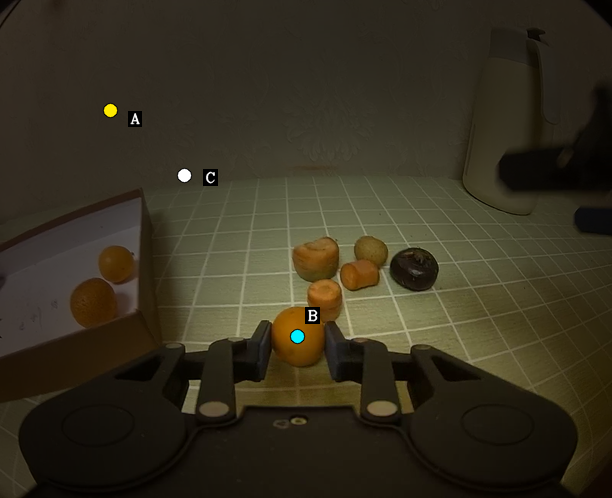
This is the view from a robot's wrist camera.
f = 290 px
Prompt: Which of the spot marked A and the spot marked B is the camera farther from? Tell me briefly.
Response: It's the spot marked A.

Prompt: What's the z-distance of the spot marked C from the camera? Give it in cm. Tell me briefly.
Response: 40.8 centimetres or so.

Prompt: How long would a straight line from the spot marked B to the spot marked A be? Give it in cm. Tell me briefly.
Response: It's about 44.0 centimetres.

